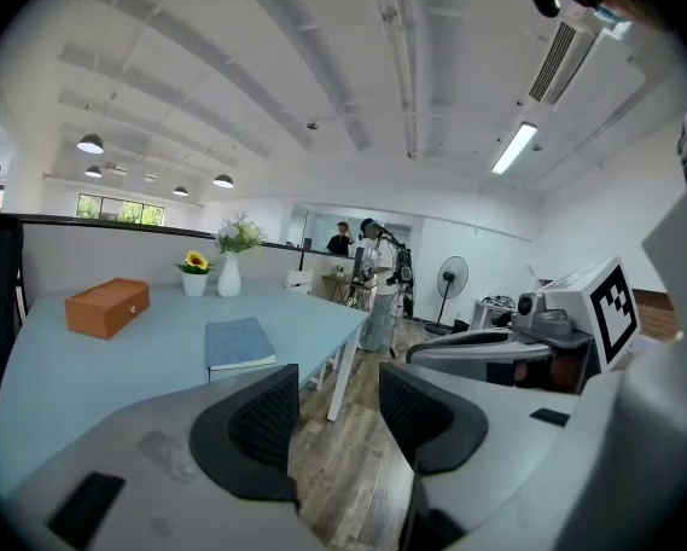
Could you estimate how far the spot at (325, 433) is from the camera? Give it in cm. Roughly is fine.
87 centimetres

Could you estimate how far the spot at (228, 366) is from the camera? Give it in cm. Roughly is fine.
31 centimetres

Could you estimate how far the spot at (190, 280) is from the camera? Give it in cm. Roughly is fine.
59 centimetres

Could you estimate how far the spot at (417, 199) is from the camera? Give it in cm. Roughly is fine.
339 centimetres

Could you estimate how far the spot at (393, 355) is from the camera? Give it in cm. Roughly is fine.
196 centimetres

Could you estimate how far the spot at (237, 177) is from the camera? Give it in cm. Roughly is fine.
488 centimetres

